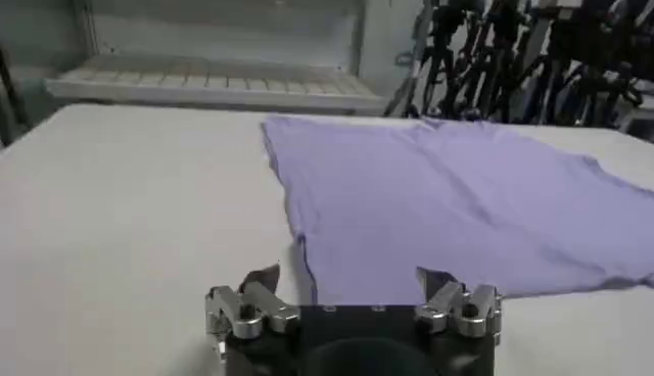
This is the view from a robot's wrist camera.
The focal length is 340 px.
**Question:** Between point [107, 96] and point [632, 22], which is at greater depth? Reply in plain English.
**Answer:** Point [632, 22], by depth.

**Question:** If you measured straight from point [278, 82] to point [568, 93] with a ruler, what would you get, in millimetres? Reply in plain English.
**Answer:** It comes to 1178mm.

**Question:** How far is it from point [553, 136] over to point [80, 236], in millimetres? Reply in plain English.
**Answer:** Somewhere around 838mm.

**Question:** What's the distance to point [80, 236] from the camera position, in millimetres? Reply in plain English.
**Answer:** Roughly 279mm.

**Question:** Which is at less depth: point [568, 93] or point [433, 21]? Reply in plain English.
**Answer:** That would be point [433, 21].

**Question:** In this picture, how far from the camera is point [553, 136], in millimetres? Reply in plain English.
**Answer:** Depth: 723mm.

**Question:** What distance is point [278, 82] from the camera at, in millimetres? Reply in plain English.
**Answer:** 1070mm from the camera.

